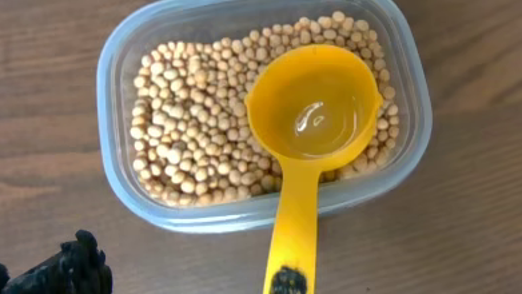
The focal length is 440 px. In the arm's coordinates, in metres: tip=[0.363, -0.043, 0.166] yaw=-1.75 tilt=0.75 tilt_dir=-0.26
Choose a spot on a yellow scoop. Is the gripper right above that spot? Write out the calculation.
Yellow scoop: pixel (313, 99)
Going straight down, the gripper lands at: (290, 262)
Offset right in the image ≈ 0.011 m
Offset up in the image ≈ 0.083 m
Image right, in the arm's axes = (cos(yaw), sin(yaw)) = (cos(-1.75), sin(-1.75)) = (-0.178, -0.984)
Image up, in the arm's axes = (-sin(yaw), cos(yaw)) = (0.984, -0.178)
Move = offset right × image right + offset up × image up = 0.011 × (-0.178, -0.984) + 0.083 × (0.984, -0.178) = (0.080, -0.026) m
New position = tip + move = (0.363, -0.043) + (0.080, -0.026) = (0.443, -0.069) m
Distance to move = √(0.080² + (-0.026)²) = 0.084 m
Lined up (within 0.02 m)? 0.084 ≥ 0.02, so no
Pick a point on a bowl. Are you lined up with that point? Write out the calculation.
Bowl: pixel (206, 16)
Going straight down, the gripper lands at: (290, 262)
Offset right in the image ≈ -0.047 m
Offset up in the image ≈ 0.124 m
Image right, in the arm's axes = (cos(yaw), sin(yaw)) = (cos(-1.75), sin(-1.75)) = (-0.178, -0.984)
Image up, in the arm's axes = (-sin(yaw), cos(yaw)) = (0.984, -0.178)
Move = offset right × image right + offset up × image up = -0.047 × (-0.178, -0.984) + 0.124 × (0.984, -0.178) = (0.130, 0.024) m
New position = tip + move = (0.363, -0.043) + (0.130, 0.024) = (0.493, -0.019) m
Distance to move = √(0.130² + 0.024²) = 0.132 m
Lined up (within 0.02 m)? 0.132 ≥ 0.02, so no
